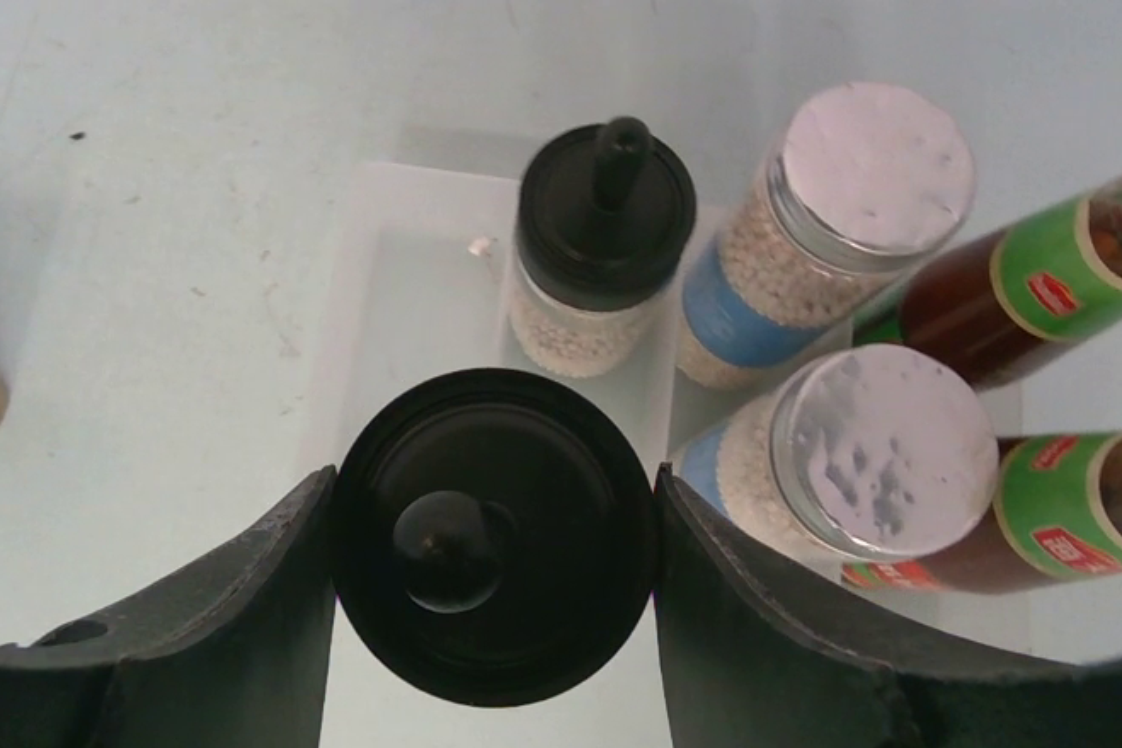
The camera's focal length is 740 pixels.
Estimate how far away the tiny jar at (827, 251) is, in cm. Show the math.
Physical size: about 4.9 cm
Edge pixels: (749, 198), (882, 289)
Size in the image = sqrt((882 - 749)^2 + (289 - 198)^2) = 161 px
Depth = focal length * physical size / size in the image = 740 * 4.9 / 161 = 22.5 cm
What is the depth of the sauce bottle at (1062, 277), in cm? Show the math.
Physical size: about 3.9 cm
Edge pixels: (1032, 216), (1090, 335)
Size in the image = sqrt((1090 - 1032)^2 + (335 - 216)^2) = 132 px
Depth = focal length * physical size / size in the image = 740 * 3.9 / 132 = 21.9 cm
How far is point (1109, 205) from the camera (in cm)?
19.1
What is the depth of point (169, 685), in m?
0.066
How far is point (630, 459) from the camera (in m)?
0.133
